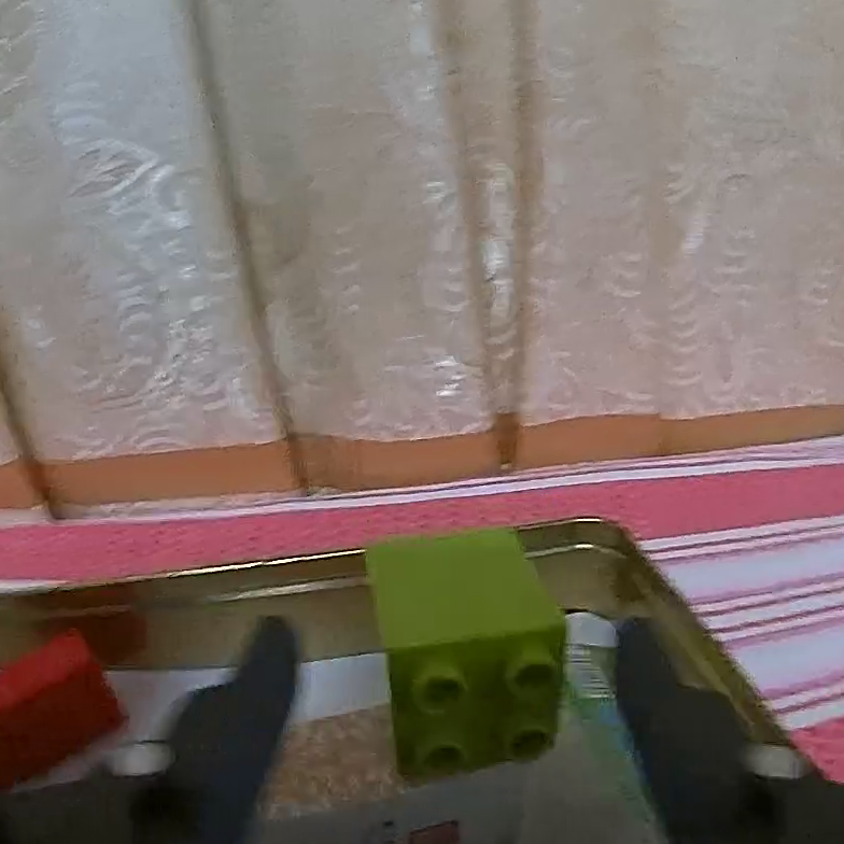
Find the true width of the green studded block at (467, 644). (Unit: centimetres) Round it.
Roughly 3 centimeters.

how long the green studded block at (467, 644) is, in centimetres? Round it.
Roughly 4 centimeters.

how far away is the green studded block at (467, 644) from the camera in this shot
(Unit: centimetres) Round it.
Roughly 9 centimeters.

